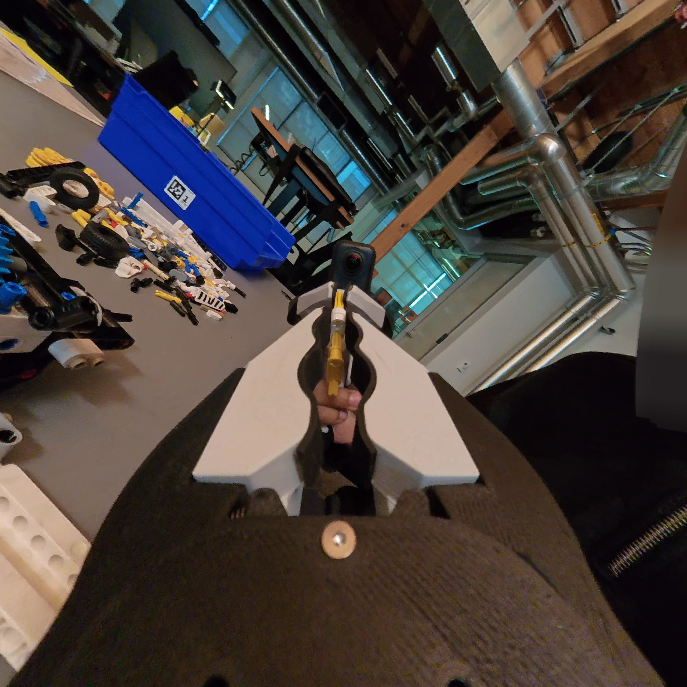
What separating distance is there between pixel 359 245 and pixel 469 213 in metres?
4.426

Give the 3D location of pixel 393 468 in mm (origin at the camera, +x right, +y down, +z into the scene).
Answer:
(12, 29, 68)

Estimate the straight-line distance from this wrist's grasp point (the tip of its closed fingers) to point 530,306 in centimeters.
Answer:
355.1

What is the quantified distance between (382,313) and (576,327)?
330.4cm

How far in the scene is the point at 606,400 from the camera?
257 millimetres

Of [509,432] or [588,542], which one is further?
[509,432]

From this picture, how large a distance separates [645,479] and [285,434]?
0.270 meters

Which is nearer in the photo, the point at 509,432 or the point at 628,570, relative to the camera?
the point at 628,570

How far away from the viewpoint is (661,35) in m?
1.918

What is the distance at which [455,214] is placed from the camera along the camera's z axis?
13.029ft

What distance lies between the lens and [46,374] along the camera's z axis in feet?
0.428

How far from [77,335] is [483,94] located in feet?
12.461

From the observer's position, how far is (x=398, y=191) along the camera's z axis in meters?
4.848

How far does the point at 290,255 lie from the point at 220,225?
4.246 metres

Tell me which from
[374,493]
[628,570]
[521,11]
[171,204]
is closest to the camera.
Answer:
[628,570]

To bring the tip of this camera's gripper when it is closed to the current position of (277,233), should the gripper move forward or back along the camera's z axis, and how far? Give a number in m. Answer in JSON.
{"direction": "forward", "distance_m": 0.492}

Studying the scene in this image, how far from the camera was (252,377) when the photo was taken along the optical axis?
0.302 ft

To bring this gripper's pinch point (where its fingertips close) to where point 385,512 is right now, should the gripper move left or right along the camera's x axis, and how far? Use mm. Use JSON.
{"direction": "right", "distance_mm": 29}

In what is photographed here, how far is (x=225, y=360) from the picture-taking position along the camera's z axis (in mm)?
256

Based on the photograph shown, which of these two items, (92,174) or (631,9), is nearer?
(92,174)

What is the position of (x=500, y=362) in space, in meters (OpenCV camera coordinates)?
(1.738, 0.212, 3.186)

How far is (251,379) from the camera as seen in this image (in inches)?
3.59

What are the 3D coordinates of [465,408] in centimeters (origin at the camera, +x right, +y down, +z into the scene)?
(3.5, 1.8, 8.2)

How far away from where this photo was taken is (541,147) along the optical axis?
84.06 inches

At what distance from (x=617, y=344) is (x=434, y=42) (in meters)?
3.460

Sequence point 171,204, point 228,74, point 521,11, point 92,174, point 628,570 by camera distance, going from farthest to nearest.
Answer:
point 228,74
point 521,11
point 171,204
point 92,174
point 628,570

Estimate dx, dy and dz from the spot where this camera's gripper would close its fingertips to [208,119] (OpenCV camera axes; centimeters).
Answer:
(-156.5, -257.2, 317.8)
